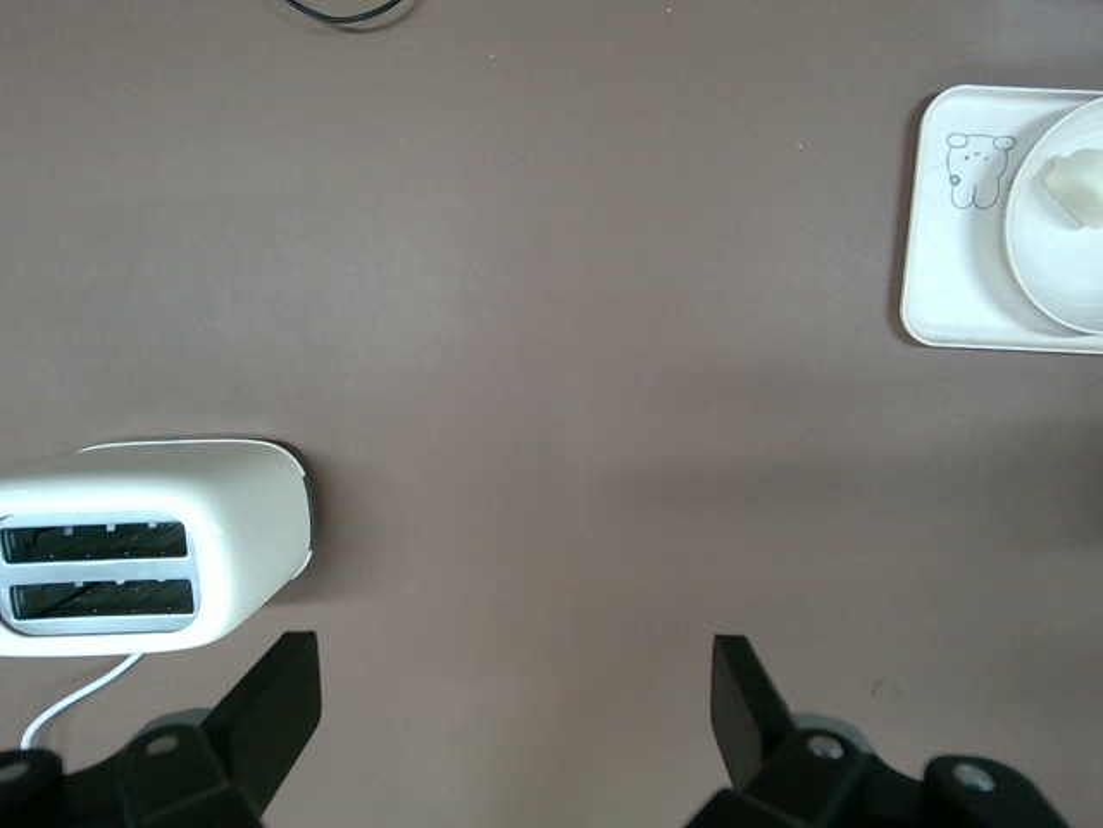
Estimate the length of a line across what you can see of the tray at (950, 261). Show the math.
Real size ≈ 22.5 cm
Edges: (1002, 87), (1002, 349)
Size in the image = 349 - 87 = 262 px
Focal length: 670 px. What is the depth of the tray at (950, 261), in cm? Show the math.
Distance from the camera = focal length * real size / size in the image = 670 * 22.5 / 262 = 57.5 cm
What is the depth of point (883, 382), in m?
0.61
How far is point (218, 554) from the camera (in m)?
0.46
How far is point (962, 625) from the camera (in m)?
0.64
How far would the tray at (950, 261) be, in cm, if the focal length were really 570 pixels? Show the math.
Distance from the camera = focal length * real size / size in the image = 570 * 22.5 / 262 = 49.0 cm
